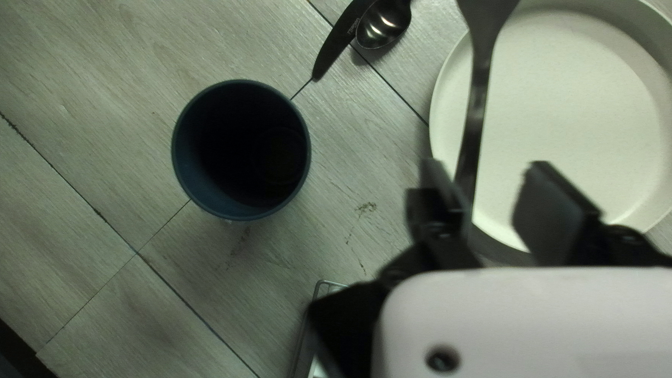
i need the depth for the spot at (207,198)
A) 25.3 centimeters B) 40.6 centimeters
A

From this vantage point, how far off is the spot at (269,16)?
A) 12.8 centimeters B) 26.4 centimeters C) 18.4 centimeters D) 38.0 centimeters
D

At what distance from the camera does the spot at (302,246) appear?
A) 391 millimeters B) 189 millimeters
A

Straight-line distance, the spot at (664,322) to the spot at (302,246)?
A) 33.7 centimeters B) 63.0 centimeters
A

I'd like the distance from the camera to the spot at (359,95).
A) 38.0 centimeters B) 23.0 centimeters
A

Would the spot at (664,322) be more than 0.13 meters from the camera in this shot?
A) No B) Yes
A

